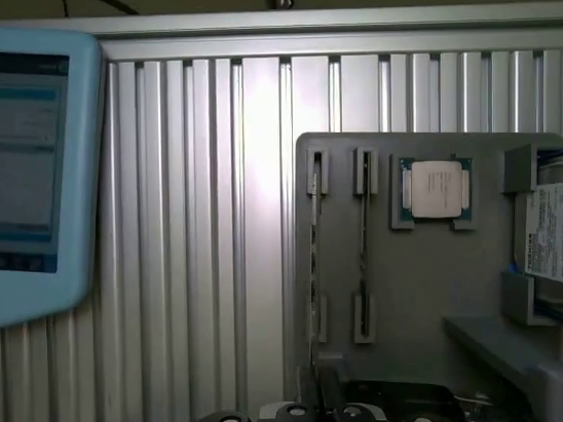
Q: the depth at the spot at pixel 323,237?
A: 0.319 m
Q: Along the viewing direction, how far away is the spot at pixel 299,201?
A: 0.324 m
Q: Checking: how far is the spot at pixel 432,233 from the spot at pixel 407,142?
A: 0.074 m
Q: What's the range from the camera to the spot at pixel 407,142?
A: 0.317 m
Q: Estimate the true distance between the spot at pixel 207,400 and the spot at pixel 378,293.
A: 0.167 m
